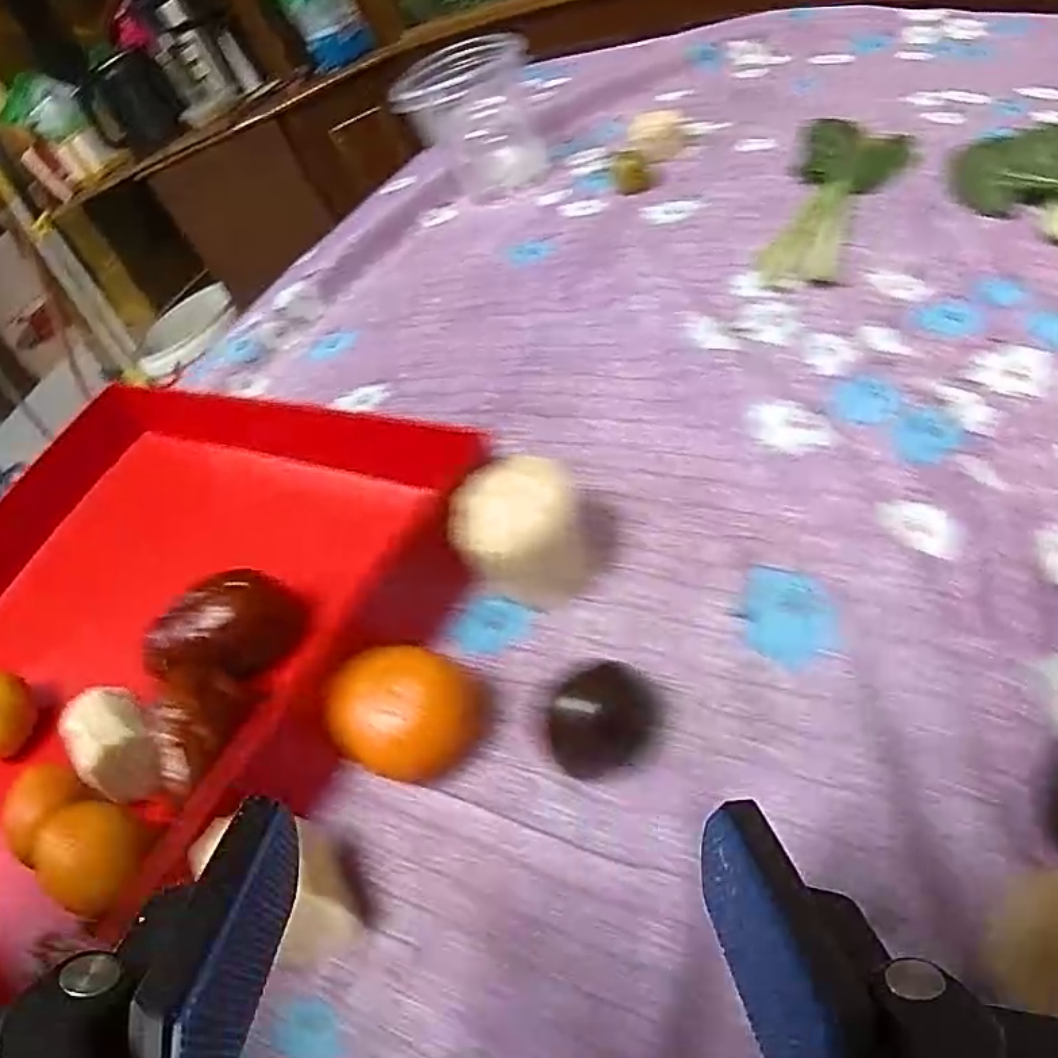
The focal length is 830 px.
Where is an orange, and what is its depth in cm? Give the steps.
Pixel: (401, 712)
Edge pixels: (326, 687), (482, 739)
Size in pixels = sqrt((482 - 326)^2 + (739 - 687)^2) = 164 px
Real size: about 4.1 cm
Distance = focal length * real size / size in pixels = 830 * 4.1 / 164 = 20.7 cm
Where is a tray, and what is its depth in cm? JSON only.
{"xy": [293, 456], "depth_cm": 31.4}
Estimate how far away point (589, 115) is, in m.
0.481
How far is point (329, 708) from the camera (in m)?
0.205
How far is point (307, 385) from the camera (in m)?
0.378
